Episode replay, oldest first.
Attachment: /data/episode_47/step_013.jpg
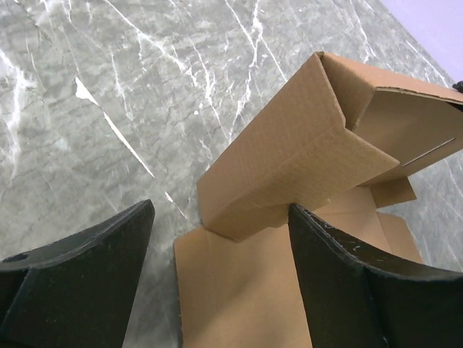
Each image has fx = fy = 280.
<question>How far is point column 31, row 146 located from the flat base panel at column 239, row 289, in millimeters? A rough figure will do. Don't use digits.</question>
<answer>one hundred seventy-one millimetres</answer>
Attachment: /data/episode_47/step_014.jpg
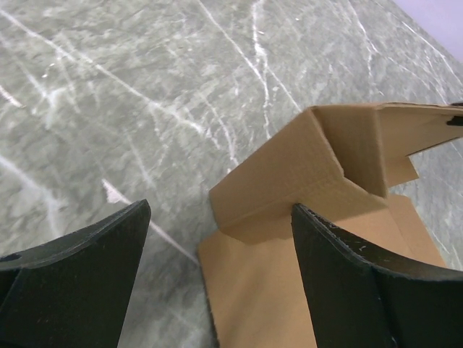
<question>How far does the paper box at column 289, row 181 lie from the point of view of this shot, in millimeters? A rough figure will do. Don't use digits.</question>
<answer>one hundred forty-one millimetres</answer>
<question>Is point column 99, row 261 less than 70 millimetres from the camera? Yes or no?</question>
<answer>no</answer>
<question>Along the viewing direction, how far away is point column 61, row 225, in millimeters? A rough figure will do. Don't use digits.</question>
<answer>one hundred eighty-seven millimetres</answer>
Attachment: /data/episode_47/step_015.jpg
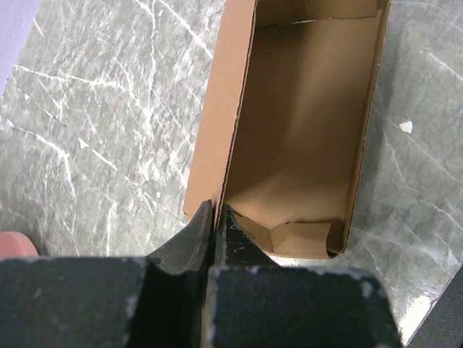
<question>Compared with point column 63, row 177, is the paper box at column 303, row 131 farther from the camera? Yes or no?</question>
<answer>no</answer>
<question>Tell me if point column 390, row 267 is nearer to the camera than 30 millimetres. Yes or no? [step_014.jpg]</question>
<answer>no</answer>
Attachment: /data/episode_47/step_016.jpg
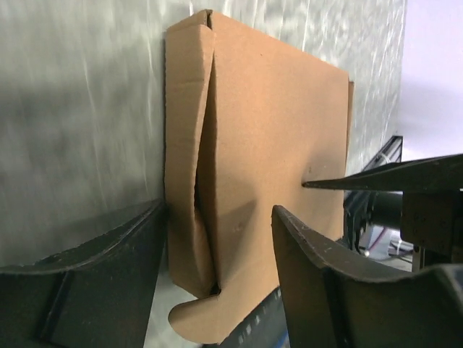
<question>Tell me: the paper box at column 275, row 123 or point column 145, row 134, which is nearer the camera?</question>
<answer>point column 145, row 134</answer>
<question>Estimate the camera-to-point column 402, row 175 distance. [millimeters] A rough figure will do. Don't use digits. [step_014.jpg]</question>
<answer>two hundred ninety-seven millimetres</answer>
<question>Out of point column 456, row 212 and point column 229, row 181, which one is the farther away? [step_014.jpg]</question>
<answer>point column 456, row 212</answer>
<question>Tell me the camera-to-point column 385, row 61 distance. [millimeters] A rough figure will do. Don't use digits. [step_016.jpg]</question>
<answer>four hundred eighty-five millimetres</answer>
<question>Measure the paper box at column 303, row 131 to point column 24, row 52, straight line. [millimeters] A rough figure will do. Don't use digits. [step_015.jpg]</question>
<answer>five hundred forty-six millimetres</answer>
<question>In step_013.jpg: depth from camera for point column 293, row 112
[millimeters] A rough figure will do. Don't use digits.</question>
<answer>one hundred twenty-six millimetres</answer>
